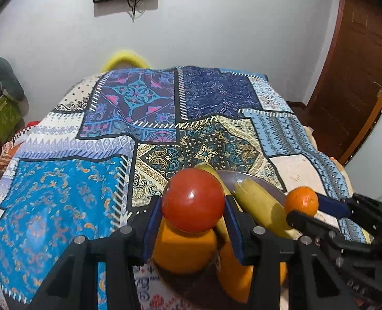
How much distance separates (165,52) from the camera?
95.3 cm

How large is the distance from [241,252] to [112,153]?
0.228 m

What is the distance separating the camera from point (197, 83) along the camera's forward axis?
400mm

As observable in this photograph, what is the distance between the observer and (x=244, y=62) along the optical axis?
1.162 m

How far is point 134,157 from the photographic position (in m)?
0.246

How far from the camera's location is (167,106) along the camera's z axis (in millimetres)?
344

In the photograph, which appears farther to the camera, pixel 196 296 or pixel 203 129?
pixel 203 129

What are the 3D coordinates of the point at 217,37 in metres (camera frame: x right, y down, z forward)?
(0.194, -0.867, 0.951)

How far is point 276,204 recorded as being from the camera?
0.542 feet

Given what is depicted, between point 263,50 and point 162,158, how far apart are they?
4.642 ft

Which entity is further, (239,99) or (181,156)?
(239,99)

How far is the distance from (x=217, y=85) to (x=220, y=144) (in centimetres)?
18.8

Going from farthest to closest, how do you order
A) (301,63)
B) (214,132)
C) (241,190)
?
1. (301,63)
2. (214,132)
3. (241,190)

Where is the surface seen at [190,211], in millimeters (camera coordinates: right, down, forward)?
(0, 34, 94)

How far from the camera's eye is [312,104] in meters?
1.556

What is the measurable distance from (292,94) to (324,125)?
21.55 inches

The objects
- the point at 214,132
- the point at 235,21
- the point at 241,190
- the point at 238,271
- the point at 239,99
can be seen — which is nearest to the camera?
the point at 238,271

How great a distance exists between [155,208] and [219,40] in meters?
1.266

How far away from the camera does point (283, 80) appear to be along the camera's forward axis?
140.3 centimetres

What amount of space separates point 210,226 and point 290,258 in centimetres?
5.8

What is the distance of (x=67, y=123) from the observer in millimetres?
251

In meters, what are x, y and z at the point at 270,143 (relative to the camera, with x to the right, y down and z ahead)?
(0.165, -0.023, 0.306)

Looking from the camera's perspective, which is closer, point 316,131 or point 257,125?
point 257,125
